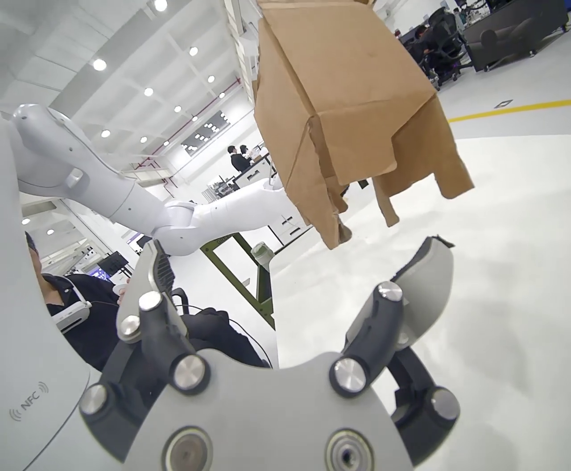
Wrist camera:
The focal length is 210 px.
(1) From the camera's point of view, how much farther is the point at <153, 166> than the carton at <339, 97> (feet)?
Solution: 20.3 ft
(2) Order the point at <136, 93> and the point at <196, 112> by distance to the camera: which is closest?
Solution: the point at <136, 93>
(3) Which is the far one, the point at <77, 27> or the point at <390, 388>?
Solution: the point at <77, 27>
(4) Find the real distance, not the image one, between the point at <453, 441> and the carton at <339, 97>. Report lengths in feet.
Solution: 0.9 ft
(5) Who's farther from the camera here, the point at <453, 441> or the point at <117, 270>?
Solution: the point at <117, 270>
(6) What's the 3D distance the point at <390, 388> to the point at <136, 93> (feet)?
Solution: 20.9 ft
(7) Checking: how far is the point at <117, 270> from the point at <153, 166> (feet)?
Solution: 10.2 ft
(8) How far is the point at <77, 27> located from the point at <196, 112> (feet)?
Solution: 11.4 ft
